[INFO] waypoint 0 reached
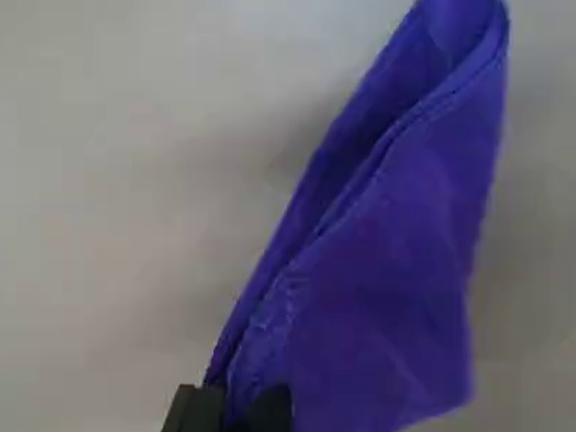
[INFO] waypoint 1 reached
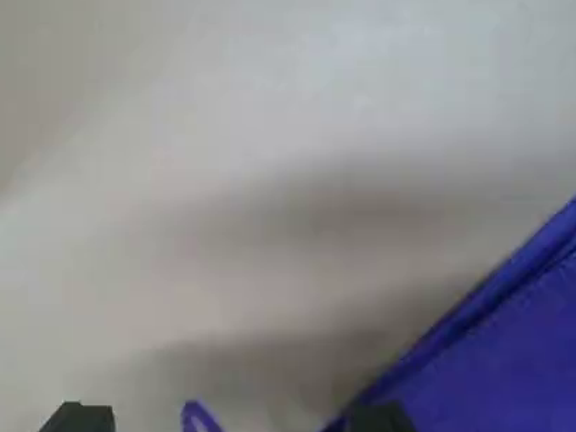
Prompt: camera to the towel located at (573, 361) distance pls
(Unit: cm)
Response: 19.6

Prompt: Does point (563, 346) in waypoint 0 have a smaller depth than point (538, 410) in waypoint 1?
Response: No

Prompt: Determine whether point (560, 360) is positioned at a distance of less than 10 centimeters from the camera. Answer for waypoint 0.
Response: No

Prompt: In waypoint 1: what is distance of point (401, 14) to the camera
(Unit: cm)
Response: 20.1

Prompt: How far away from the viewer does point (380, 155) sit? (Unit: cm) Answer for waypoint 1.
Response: 20.9

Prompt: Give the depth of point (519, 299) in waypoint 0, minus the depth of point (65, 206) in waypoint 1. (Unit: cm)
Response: 4.9

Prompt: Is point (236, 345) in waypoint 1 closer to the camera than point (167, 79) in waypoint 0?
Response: Yes

